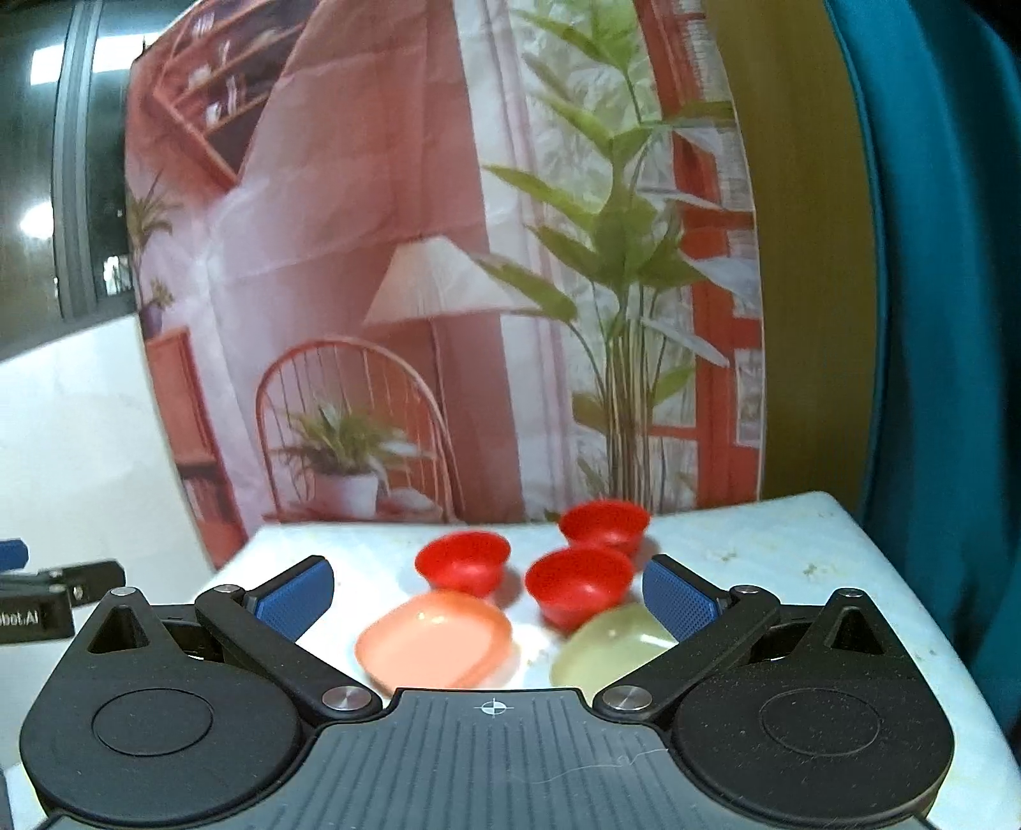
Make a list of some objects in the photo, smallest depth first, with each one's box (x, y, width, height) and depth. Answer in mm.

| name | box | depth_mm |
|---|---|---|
| green plate | [550, 603, 127, 101] | 440 |
| orange plate | [355, 591, 157, 103] | 490 |
| red bowl | [524, 546, 110, 85] | 526 |
| red bowl | [415, 531, 96, 67] | 598 |
| red bowl | [558, 499, 93, 58] | 616 |
| printed backdrop cloth | [126, 0, 637, 564] | 681 |

